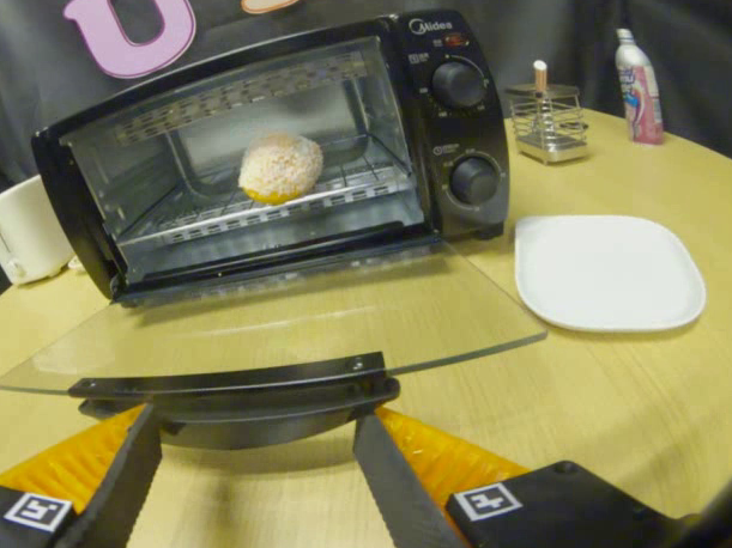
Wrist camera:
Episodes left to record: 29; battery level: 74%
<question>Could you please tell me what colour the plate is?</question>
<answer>The plate is white.</answer>
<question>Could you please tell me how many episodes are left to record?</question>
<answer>29 episodes</answer>
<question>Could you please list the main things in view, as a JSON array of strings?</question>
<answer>["toaster oven", "bread roll", "plate", "wire rack", "spray can or bottle", "white appliance", "gripper fingers", "table"]</answer>
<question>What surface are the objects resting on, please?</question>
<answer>A light wooden table</answer>
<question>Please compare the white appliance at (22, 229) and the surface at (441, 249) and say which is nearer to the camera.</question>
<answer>the surface at (441, 249)</answer>
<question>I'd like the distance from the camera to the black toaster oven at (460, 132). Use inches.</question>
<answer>around 10 in</answer>
